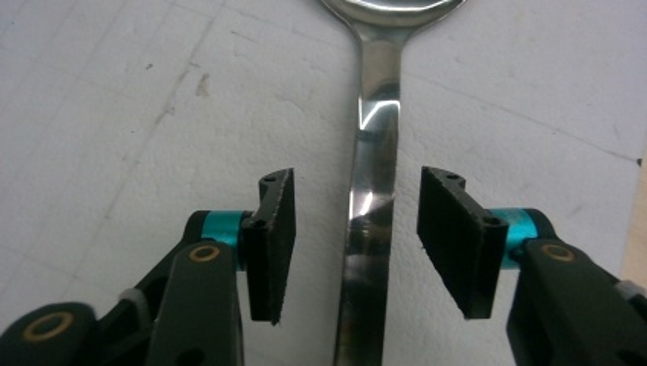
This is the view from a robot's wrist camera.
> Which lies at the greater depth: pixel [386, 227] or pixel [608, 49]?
pixel [608, 49]
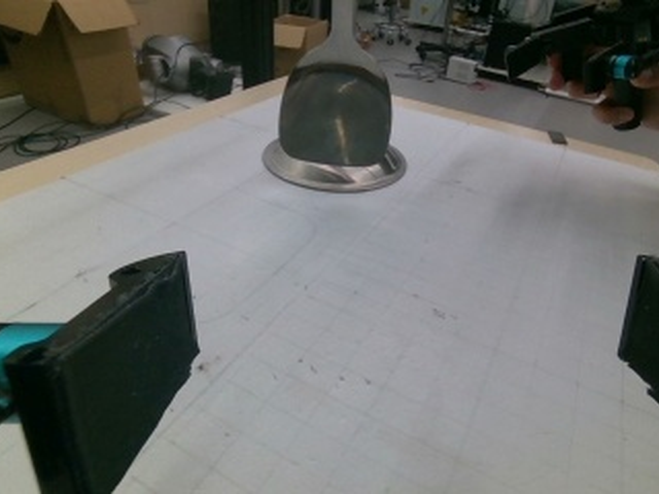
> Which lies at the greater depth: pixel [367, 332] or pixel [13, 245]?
pixel [13, 245]
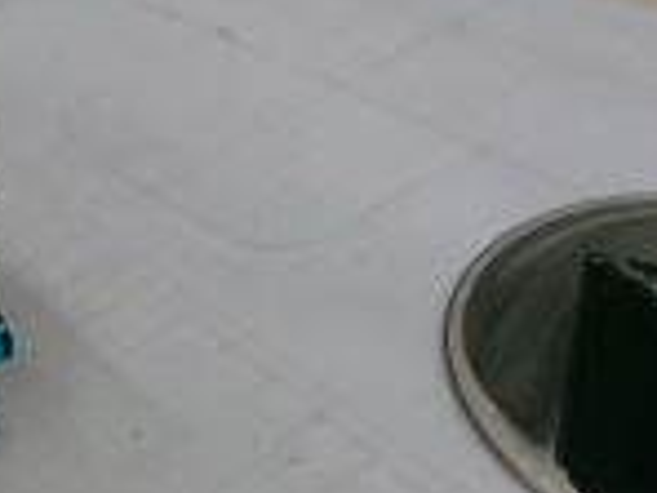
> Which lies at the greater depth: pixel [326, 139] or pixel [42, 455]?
pixel [326, 139]
